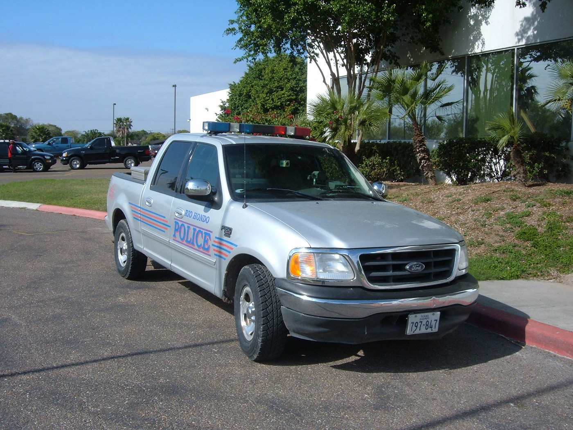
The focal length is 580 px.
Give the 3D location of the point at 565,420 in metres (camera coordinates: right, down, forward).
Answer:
(1.87, 1.37, 3.87)

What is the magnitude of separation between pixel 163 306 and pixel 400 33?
12.2 m

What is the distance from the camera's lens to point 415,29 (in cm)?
1547

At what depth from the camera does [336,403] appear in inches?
157

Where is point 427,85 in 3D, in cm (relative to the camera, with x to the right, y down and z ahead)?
(357, -329, 1467)

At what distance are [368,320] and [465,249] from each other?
1.21 metres

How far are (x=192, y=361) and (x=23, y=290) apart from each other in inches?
124

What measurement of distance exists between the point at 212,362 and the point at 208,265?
0.99m

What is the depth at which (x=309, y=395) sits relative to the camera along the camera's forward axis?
4129mm

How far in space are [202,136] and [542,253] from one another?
16.1 ft

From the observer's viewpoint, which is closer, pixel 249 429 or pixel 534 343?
pixel 249 429

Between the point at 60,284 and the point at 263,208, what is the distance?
3.51 m

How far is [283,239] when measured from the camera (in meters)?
4.43

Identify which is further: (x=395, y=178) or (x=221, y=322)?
(x=395, y=178)

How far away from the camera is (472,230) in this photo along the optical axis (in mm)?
8969

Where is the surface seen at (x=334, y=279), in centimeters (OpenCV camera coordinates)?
(35, 47, 425)

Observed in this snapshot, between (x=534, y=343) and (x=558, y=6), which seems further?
(x=558, y=6)

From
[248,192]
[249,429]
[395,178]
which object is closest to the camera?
[249,429]

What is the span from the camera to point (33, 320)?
5.70 metres

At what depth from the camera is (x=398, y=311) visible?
4.28 metres

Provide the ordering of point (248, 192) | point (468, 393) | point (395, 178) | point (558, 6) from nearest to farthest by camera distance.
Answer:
point (468, 393), point (248, 192), point (558, 6), point (395, 178)

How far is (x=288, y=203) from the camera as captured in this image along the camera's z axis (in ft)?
16.9

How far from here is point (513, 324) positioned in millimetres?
5602
